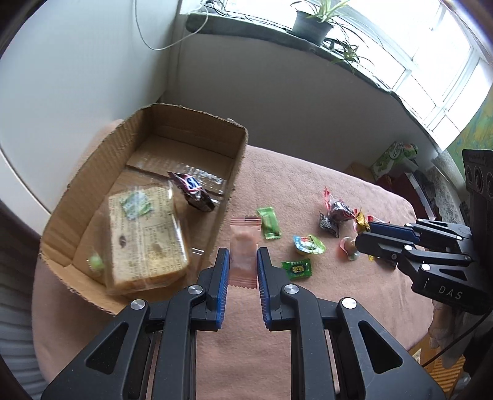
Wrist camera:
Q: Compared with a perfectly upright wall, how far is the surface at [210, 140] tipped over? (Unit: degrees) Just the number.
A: 8
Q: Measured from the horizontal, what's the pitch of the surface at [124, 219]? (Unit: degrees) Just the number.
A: 4
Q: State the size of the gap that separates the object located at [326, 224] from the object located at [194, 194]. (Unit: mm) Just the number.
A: 156
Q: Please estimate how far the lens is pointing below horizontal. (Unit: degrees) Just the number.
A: 53
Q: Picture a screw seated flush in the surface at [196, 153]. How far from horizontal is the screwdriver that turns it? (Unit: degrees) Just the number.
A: 89
